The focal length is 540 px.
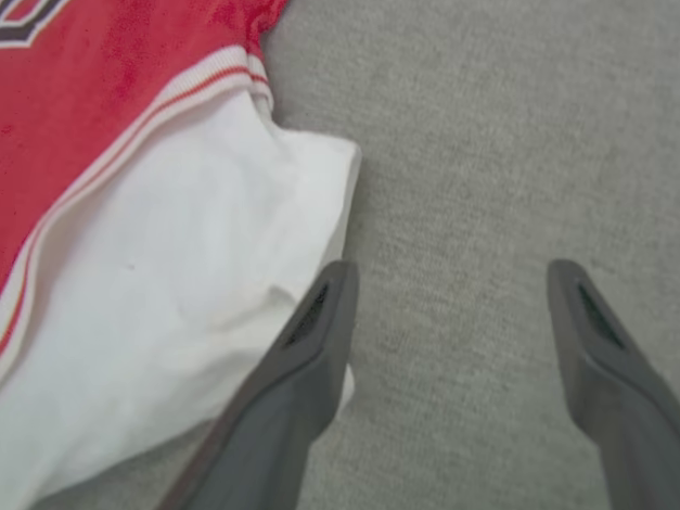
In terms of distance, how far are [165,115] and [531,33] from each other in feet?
0.422

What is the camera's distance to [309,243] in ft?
0.493

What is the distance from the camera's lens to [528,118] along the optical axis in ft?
0.562

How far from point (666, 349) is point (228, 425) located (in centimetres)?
12.8

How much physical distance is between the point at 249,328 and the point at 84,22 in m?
0.139

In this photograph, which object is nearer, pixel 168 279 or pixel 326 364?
pixel 326 364

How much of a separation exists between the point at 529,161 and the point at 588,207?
0.080 feet

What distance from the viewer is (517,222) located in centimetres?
16.0

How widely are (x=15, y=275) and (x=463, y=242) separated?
137 mm

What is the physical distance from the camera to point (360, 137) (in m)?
0.178

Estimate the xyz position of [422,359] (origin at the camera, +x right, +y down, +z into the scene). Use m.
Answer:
(0.024, 0.030, 0.154)

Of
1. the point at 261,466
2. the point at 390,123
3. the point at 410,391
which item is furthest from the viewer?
the point at 390,123

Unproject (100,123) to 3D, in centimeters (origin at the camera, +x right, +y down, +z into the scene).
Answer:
(-7.9, -4.4, 19.2)

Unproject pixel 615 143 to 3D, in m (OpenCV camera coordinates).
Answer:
(0.092, -0.038, 0.164)

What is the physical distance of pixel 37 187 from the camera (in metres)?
0.190

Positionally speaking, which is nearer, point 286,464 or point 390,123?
point 286,464

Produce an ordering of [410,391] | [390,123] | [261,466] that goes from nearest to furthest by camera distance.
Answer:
[261,466] → [410,391] → [390,123]

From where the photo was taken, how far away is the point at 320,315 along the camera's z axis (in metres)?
0.095

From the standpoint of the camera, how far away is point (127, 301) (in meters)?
0.164

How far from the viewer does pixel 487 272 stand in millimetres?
157

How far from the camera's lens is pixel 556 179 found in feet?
0.534

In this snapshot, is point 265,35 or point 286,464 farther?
point 265,35
